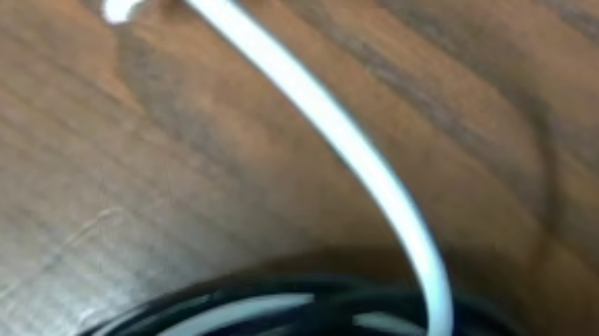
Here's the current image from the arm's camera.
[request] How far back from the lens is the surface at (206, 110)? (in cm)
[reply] Somewhere near 14.1 cm.
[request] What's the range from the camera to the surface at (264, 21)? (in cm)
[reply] It's roughly 14.3 cm from the lens.
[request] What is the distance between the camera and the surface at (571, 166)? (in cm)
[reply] That's 13.2 cm.
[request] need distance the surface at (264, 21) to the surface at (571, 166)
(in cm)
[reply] Approximately 6.6 cm.
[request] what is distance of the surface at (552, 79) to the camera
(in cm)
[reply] Estimated at 13.4 cm.
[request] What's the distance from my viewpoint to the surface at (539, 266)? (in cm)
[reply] Approximately 12.9 cm.
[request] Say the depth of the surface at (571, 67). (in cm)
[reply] I'd say 13.4 cm.
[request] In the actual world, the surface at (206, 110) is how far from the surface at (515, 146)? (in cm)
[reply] Straight line: 6.1 cm.
